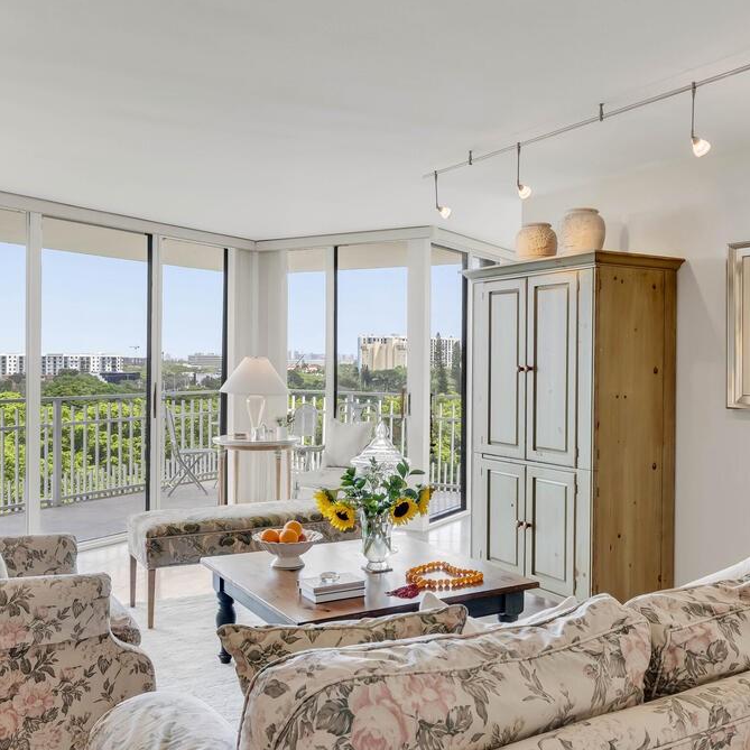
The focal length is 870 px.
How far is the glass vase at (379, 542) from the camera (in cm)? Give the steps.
Opposite edges: (378, 518), (378, 574)
Real span: about 21.9 cm
Span in pixels = 574 - 518 = 56 px
Depth = focal length * real span / span in pixels = 870 * 21.9 / 56 = 340.2 cm
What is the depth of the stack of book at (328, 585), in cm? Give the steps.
Opposite edges: (300, 590), (366, 583)
Real span: about 25.1 cm
Span in pixels = sqrt((366 - 300)^2 + (590 - 583)^2) = 66 px
Depth = focal length * real span / span in pixels = 870 * 25.1 / 66 = 330.9 cm
